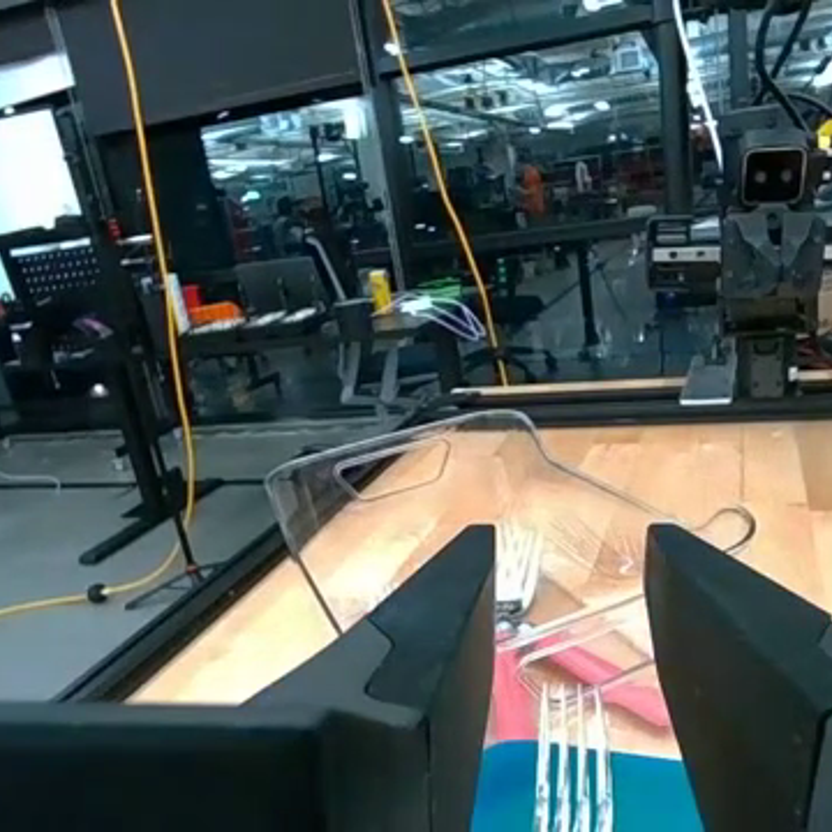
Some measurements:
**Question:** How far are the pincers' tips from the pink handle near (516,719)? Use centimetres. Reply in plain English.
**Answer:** The distance from the fingertips to the pink handle near (516,719) is 27.5 centimetres.

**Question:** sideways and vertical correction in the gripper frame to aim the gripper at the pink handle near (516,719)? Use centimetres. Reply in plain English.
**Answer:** The in-plane displacement from the gripper axis to the pink handle near (516,719) amounts to 0.3 centimetres left and 19.9 centimetres down.

